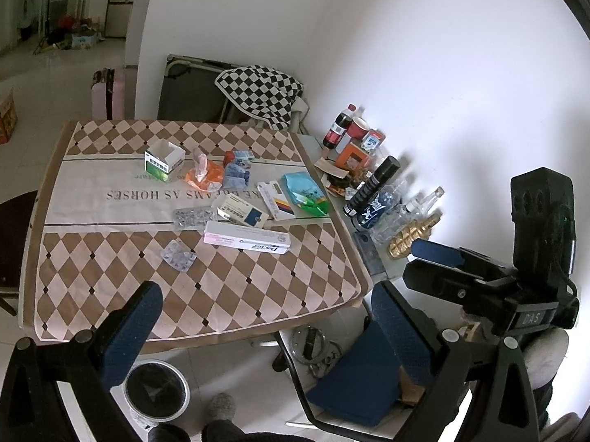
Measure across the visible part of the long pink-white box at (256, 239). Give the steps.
Physical span ≈ 21.8 cm
Edge pixels: (204, 230), (290, 246)
Span in pixels = √((290 - 204)² + (246 - 230)²) = 87 px
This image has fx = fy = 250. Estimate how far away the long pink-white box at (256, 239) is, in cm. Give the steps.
Distance = focal length · physical span / span in pixels = 250 · 21.8 / 87 = 62.6 cm
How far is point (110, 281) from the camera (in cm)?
44.8
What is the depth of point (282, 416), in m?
0.945
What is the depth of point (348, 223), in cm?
81.5
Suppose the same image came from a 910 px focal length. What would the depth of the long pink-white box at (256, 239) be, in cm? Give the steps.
Distance = focal length · physical span / span in pixels = 910 · 21.8 / 87 = 228.0 cm
